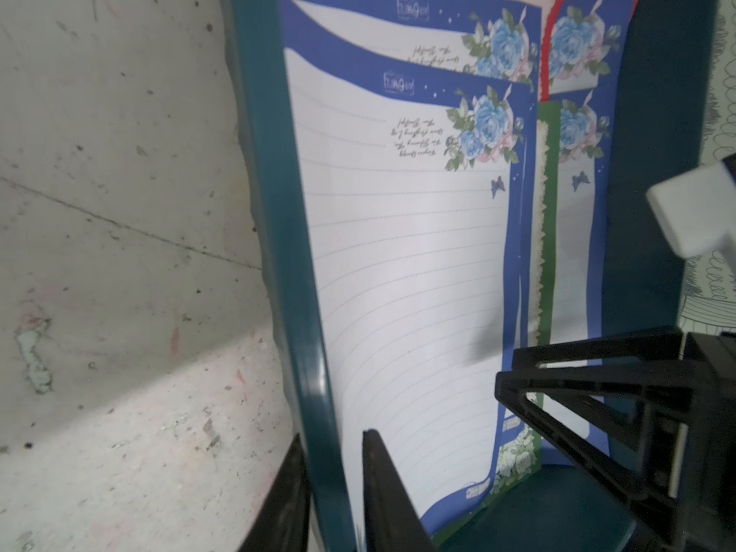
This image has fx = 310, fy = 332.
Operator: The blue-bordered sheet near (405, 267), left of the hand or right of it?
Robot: Relative to the gripper, the blue-bordered sheet near (405, 267) is on the right.
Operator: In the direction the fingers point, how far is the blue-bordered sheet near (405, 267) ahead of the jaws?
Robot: The forward distance from the fingertips along the approach axis to the blue-bordered sheet near (405, 267) is 6.9 cm.
